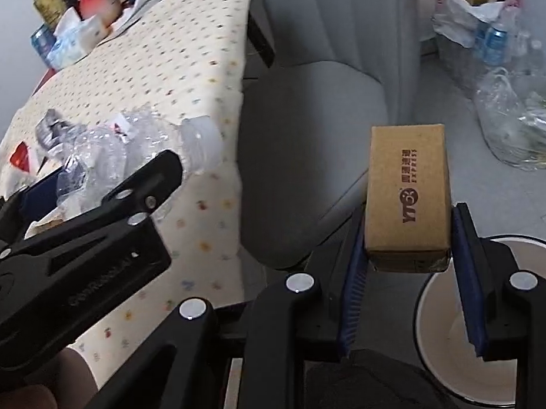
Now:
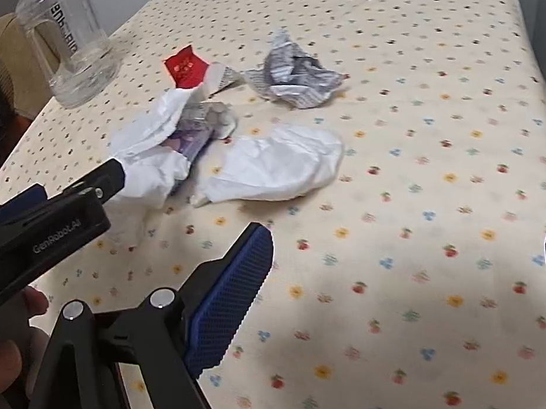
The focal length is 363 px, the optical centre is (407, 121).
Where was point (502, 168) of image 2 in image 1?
hidden
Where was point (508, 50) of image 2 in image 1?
[204, 45]
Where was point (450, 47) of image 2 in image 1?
[163, 64]
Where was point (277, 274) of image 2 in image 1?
hidden
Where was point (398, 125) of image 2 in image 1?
hidden
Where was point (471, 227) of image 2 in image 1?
hidden
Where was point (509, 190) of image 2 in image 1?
hidden
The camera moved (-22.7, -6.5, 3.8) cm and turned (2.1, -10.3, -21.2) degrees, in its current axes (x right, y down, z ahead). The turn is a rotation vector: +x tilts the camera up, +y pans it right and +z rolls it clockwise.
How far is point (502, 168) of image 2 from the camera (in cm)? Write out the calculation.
Match in image 1: hidden, so can't triangulate
Estimated depth ≈ 24.5 cm
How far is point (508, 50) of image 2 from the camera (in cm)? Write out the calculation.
Match in image 1: (204, 45)
Lens distortion: too large to triangulate
Estimated depth ≈ 36.0 cm
